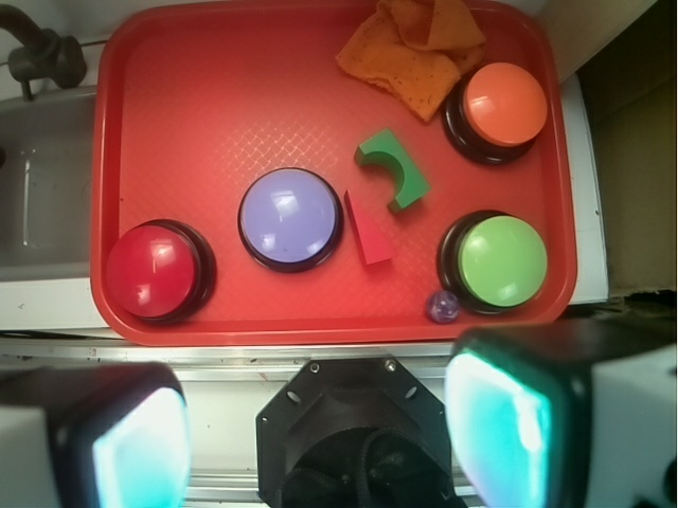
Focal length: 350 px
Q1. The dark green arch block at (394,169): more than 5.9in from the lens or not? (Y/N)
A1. Y

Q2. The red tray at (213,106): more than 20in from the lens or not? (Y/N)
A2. N

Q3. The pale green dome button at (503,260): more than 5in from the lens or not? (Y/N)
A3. Y

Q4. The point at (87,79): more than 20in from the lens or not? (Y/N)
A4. N

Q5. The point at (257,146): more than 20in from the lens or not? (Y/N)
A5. N

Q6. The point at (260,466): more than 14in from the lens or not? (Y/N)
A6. N

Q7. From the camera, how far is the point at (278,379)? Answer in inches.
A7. 11.4in

